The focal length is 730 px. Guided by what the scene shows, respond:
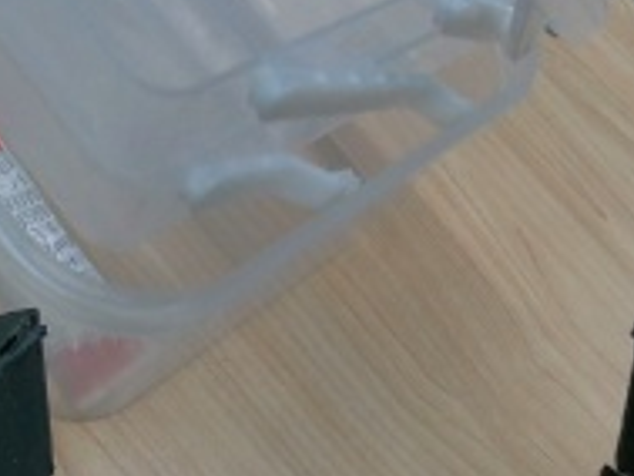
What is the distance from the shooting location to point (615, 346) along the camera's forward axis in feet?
1.137

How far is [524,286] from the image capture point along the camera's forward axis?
0.341m

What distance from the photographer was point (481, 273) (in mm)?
334

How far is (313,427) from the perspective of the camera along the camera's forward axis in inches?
10.30

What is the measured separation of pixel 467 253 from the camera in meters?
0.336

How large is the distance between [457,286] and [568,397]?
0.222ft

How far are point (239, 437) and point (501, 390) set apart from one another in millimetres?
119

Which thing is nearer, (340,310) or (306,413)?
(306,413)

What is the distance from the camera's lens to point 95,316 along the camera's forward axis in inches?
5.90

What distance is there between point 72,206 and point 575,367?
8.90 inches

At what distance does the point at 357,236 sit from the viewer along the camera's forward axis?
1.032 feet

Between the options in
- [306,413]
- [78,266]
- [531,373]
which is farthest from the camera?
[531,373]

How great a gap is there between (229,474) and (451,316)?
0.123 meters

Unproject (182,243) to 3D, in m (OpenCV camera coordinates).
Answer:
(-0.051, 0.002, 0.274)

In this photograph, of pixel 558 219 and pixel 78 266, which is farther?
pixel 558 219

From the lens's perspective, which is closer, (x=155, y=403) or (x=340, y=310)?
(x=155, y=403)

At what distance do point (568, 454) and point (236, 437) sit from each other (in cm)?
14.6

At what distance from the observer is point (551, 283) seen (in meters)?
0.349

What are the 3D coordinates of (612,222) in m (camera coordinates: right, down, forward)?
(0.152, -0.007, 0.390)

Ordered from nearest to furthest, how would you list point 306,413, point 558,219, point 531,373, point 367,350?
point 306,413
point 367,350
point 531,373
point 558,219

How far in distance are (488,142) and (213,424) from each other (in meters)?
0.213

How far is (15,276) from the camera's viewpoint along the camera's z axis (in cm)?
15.1

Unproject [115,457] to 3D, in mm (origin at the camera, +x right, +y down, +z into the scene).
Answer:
(-65, 71, 227)
